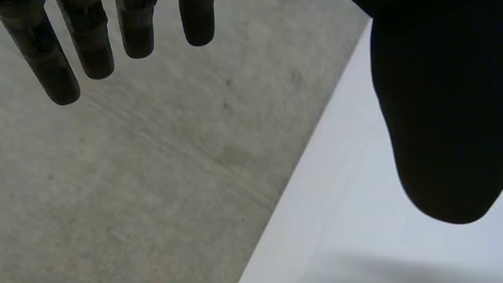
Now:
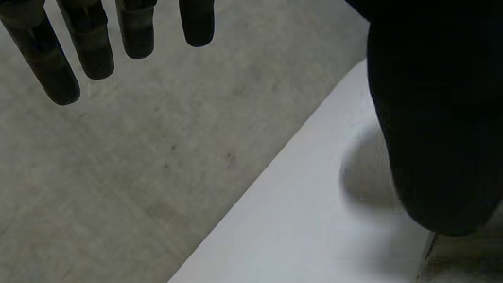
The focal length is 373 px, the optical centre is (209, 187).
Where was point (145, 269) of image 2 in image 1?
[233, 226]
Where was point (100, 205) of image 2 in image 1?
[166, 167]
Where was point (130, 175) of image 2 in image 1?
[190, 125]
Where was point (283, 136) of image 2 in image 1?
[350, 37]
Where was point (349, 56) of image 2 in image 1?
out of view
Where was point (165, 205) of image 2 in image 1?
[237, 150]
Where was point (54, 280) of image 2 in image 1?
[140, 260]
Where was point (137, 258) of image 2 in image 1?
[222, 216]
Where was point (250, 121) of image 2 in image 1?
[307, 29]
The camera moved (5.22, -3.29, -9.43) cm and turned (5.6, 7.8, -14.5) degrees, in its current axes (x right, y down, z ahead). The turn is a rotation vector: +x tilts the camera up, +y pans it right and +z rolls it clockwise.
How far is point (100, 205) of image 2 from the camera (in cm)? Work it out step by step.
In image 1: (166, 167)
Lens distortion: small
Corrected for the turn = (166, 167) rotated by (-5.6, -7.8, 14.5) degrees = (116, 186)
Disparity in y = 186 − 205 = -19 px
Pixels from centre = 186 − 187 = -1 px
Depth = (focal length × move down − pixels from centre × move ahead) / disparity = (373 × (-3.29) − (-1) × (-9.43)) / (-19) = (-1227.17 − 9.43) / (-19) = -1236.6 / (-19) = 65.1 cm
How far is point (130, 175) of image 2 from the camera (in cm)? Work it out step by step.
In image 1: (190, 125)
Lens distortion: small
Corrected for the turn = (190, 125) rotated by (-5.6, -7.8, 14.5) degrees = (151, 152)
Disparity in y = 152 − 175 = -23 px
Pixels from centre = 152 − 187 = -35 px
Depth = (focal length × move down − pixels from centre × move ahead) / disparity = (373 × (-3.29) − (-35) × (-9.43)) / (-23) = (-1227.17 − 330.05) / (-23) = -1557.22 / (-23) = 67.7 cm
